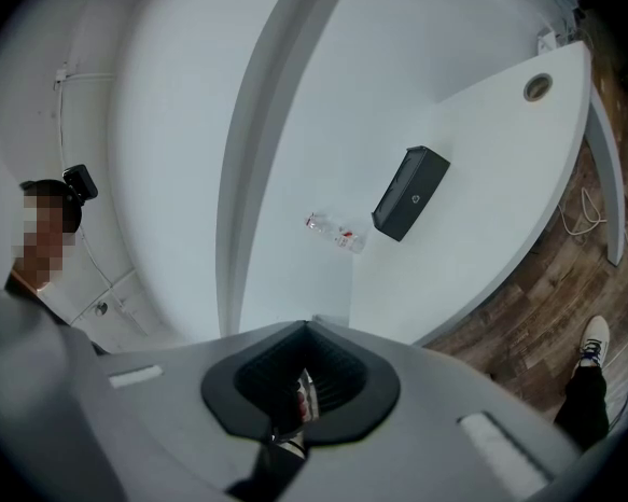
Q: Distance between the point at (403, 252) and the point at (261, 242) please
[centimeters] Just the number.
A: 75.5
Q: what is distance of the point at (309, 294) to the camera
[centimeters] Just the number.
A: 103.5
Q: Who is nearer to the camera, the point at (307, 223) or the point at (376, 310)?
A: point at (376, 310)
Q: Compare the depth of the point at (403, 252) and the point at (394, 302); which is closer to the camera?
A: point at (394, 302)
